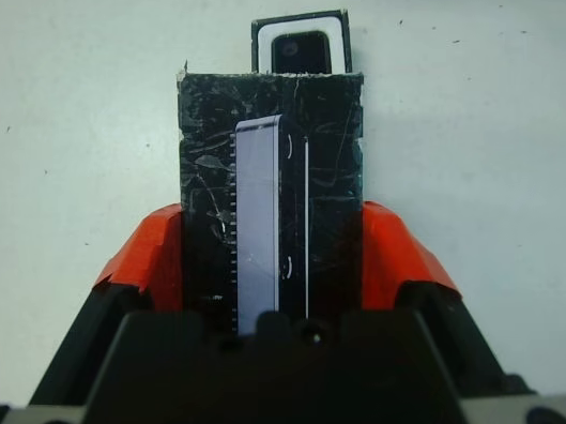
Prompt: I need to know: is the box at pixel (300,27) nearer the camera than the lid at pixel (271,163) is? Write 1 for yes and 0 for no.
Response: 0

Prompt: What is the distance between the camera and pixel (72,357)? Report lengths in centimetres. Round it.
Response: 6 centimetres.

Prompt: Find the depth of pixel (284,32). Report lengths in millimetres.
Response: 182 millimetres.

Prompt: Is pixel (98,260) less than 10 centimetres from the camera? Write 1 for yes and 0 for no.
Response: 0

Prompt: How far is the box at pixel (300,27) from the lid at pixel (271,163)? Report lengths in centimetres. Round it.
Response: 11 centimetres.

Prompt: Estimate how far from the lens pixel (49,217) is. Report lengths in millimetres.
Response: 204 millimetres.

